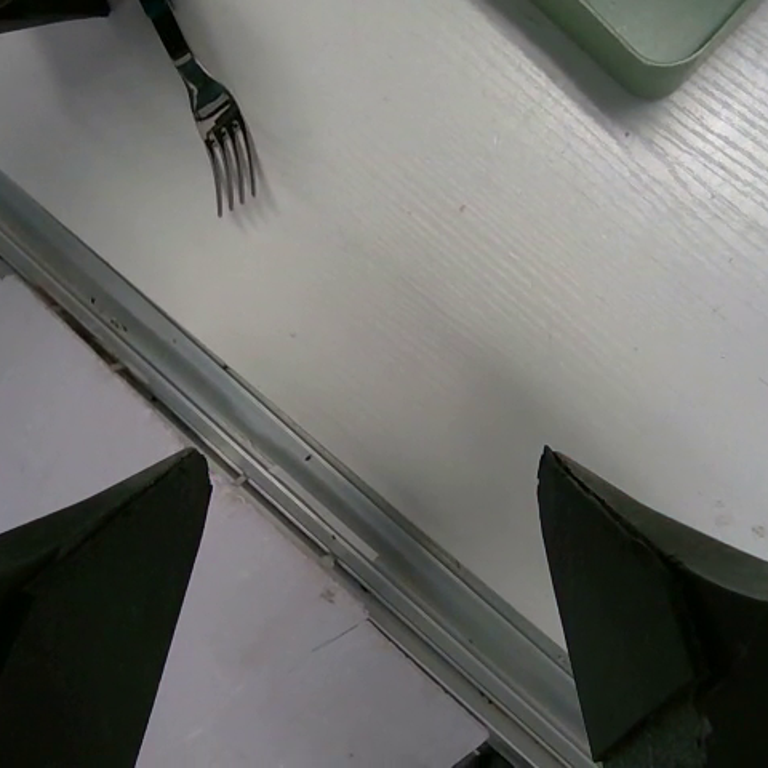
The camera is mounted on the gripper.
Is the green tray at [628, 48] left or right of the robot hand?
right
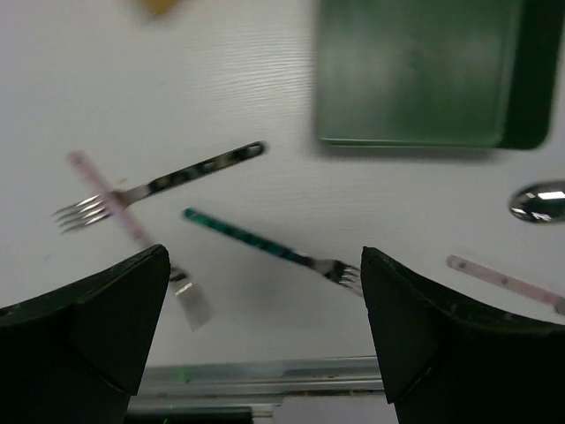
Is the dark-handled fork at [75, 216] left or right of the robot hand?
left
